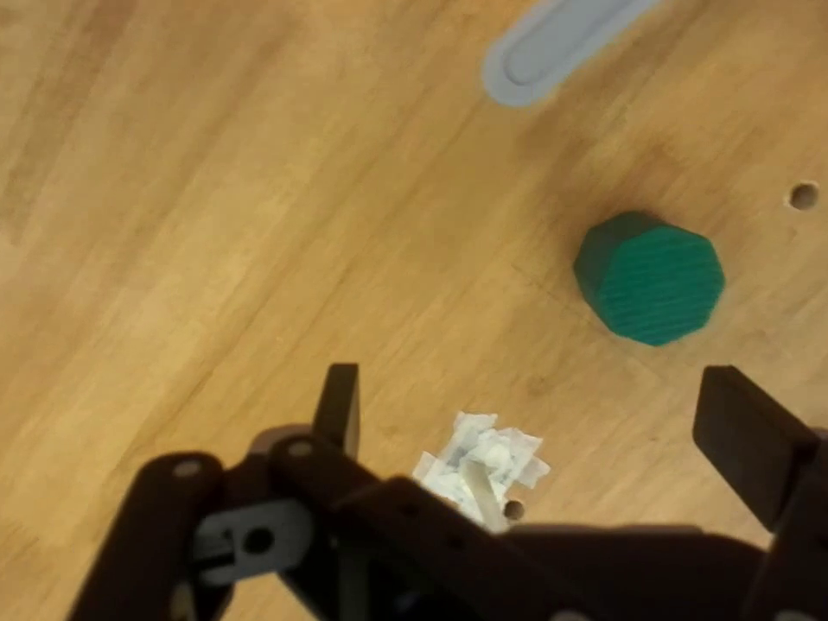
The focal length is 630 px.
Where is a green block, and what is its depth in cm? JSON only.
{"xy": [650, 277], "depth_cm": 19.5}
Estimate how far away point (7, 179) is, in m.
0.238
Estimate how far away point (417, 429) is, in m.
0.255
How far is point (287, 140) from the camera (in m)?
0.228
